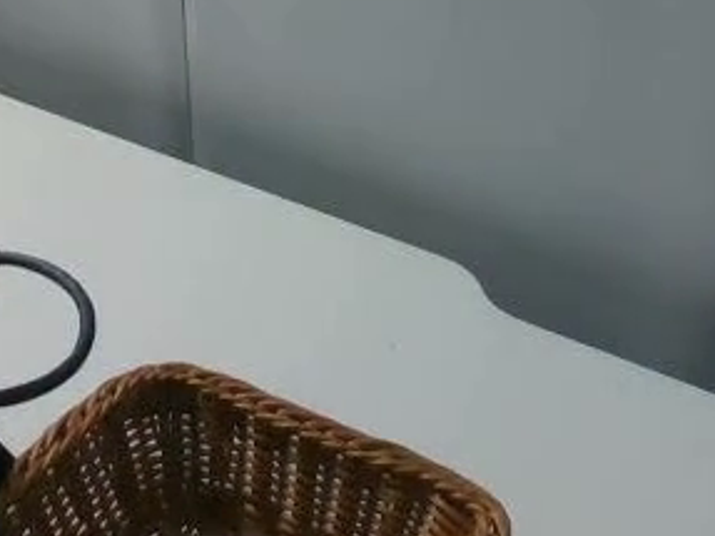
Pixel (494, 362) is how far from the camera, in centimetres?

84.8

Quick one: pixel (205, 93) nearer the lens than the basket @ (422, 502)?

no

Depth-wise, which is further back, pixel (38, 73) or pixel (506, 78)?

pixel (38, 73)

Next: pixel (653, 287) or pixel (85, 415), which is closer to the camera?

pixel (85, 415)

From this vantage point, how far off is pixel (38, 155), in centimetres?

103.5

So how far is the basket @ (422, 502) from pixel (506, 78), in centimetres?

32.8

